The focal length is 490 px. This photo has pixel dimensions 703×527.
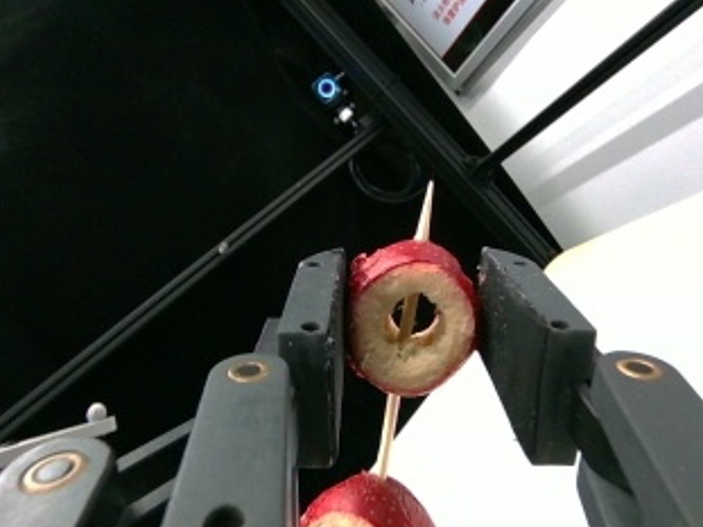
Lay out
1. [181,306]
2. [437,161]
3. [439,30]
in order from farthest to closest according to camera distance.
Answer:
[439,30] → [437,161] → [181,306]

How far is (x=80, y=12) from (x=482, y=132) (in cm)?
135.0

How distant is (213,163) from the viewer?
1.434 meters

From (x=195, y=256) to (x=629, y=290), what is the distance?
1184mm

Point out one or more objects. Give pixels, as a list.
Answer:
- skewer [421, 222]

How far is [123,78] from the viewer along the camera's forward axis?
1377 mm

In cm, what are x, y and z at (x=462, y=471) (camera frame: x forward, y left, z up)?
(35.6, -8.1, -15.2)

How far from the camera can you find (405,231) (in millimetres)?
1653

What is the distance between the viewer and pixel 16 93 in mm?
1275

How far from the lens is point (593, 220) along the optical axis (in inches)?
69.32

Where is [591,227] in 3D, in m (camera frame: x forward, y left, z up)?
(1.781, -0.889, 0.134)

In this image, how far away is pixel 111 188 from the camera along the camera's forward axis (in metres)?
1.322

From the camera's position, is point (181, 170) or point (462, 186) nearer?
point (181, 170)

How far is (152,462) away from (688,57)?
164.0 cm

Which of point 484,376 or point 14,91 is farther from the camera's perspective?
point 14,91

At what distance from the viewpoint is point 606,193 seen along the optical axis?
5.462 ft

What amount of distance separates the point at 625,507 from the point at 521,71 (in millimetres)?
1770

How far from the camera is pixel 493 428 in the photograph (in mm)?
371
